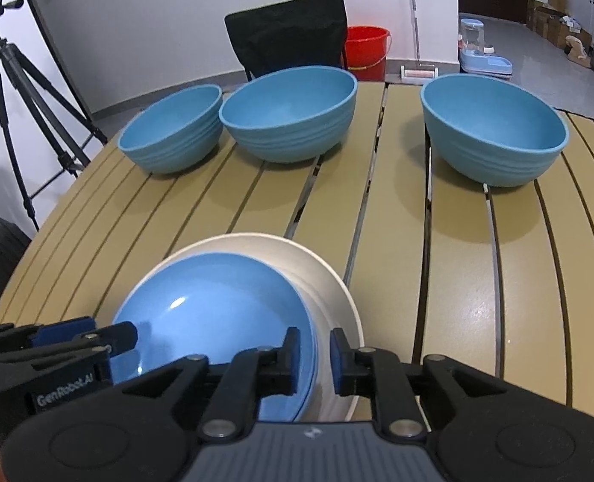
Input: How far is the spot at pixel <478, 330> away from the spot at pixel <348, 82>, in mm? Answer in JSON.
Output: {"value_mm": 274}
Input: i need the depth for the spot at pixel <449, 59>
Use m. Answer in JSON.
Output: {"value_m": 1.344}
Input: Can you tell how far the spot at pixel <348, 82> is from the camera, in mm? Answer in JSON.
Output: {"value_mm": 311}
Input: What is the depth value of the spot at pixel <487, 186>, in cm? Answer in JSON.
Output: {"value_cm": 27.0}
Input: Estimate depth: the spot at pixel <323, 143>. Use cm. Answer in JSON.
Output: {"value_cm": 29.5}
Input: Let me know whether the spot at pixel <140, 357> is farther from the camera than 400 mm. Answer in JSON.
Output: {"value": false}
